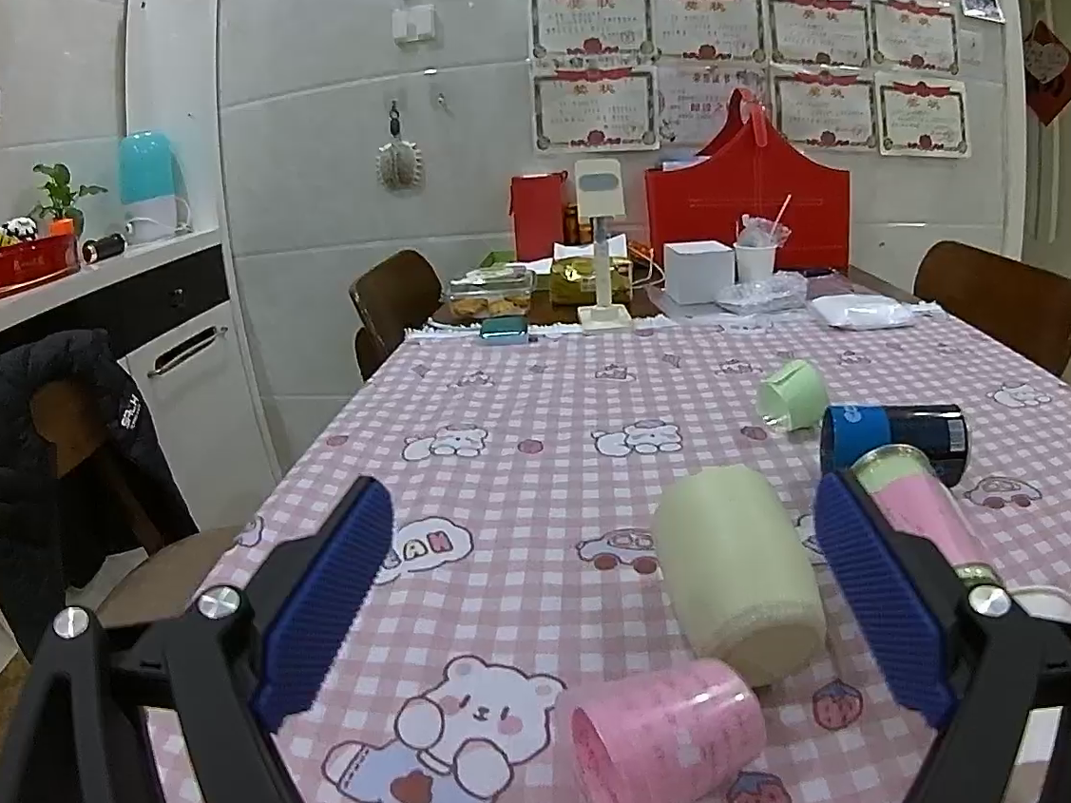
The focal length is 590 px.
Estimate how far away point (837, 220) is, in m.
1.122
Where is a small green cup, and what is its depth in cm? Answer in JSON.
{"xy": [791, 397], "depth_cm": 48.5}
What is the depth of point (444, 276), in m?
1.349
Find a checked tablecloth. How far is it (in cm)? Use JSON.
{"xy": [501, 408], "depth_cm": 59.0}
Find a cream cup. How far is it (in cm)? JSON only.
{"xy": [734, 574], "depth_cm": 24.8}
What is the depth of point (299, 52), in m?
1.180
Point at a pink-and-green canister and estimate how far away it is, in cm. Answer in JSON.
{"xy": [919, 507], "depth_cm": 27.7}
